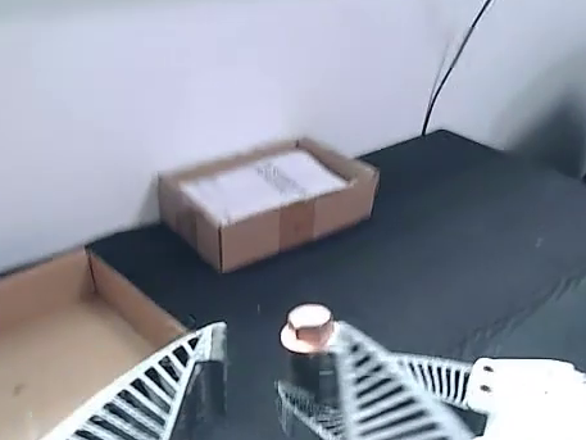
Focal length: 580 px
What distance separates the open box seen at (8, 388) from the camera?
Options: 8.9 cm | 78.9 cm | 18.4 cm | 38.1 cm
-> 38.1 cm
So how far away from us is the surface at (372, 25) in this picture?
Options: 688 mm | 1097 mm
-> 688 mm
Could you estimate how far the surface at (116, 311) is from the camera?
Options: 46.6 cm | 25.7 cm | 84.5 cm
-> 46.6 cm
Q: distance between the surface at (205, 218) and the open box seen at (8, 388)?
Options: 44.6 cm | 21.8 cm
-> 21.8 cm
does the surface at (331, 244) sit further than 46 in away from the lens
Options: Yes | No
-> No
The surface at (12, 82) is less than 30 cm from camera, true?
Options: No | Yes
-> No
